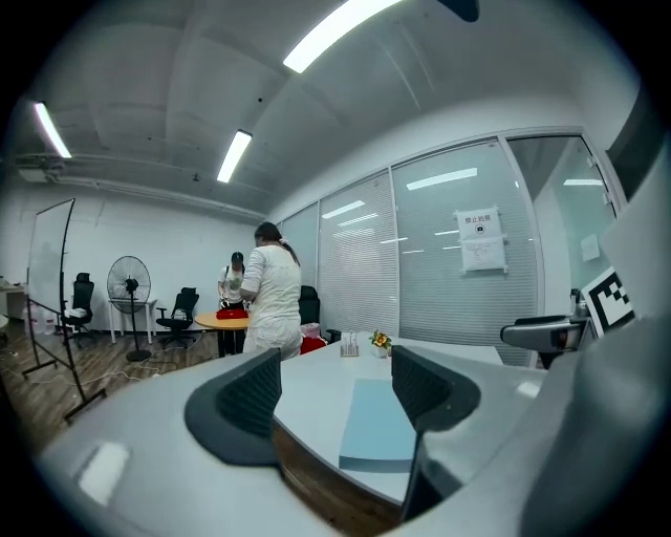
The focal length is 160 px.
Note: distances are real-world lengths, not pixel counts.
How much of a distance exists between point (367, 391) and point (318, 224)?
1.965m

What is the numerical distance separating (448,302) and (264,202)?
13.571 ft

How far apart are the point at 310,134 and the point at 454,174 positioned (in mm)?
2280

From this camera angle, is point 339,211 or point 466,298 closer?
point 466,298

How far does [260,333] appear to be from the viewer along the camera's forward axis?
0.827 metres

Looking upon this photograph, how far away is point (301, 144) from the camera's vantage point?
2.288 meters

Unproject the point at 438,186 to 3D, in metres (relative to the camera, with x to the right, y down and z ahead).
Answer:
(0.849, -0.715, 1.100)

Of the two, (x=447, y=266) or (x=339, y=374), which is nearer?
(x=339, y=374)

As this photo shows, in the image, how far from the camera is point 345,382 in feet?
1.859

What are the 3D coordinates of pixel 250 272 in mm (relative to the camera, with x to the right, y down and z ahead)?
(-503, 5, 846)

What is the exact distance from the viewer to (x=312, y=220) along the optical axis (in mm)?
2190

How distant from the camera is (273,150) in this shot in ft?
7.774

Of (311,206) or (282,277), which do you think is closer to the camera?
(282,277)

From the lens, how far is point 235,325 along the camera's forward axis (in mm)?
1332

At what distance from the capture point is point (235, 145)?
1.436 m

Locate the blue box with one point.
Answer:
(377, 425)

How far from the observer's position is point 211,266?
2.847m

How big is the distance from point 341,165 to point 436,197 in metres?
1.349
